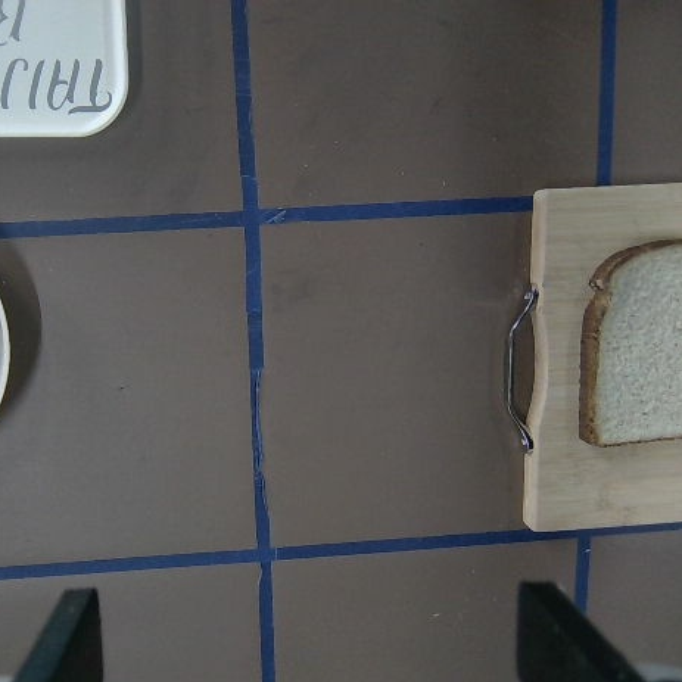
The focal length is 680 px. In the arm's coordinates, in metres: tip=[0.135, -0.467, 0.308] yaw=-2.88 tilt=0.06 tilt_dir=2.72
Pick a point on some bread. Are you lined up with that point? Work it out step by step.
Bread: pixel (651, 332)
Spot straight below the gripper: (250, 379)
Offset right in the picture ≈ 0.267 m
Offset up in the picture ≈ 0.030 m
Picture right, in the arm's axes = (cos(yaw), sin(yaw)) = (cos(-2.88), sin(-2.88)) = (-0.966, -0.259)
Picture up, in the arm's axes = (-sin(yaw), cos(yaw)) = (0.259, -0.966)
Move = offset right × picture right + offset up × picture up = 0.267 × (-0.966, -0.259) + 0.030 × (0.259, -0.966) = (-0.250, -0.098) m
Goal = tip + move = (0.135, -0.467) + (-0.250, -0.098) = (-0.115, -0.565) m
Length of the move = √((-0.250)² + (-0.098)²) = 0.269 m
Lined up (within 0.02 m)? 0.269 ≥ 0.02, so no
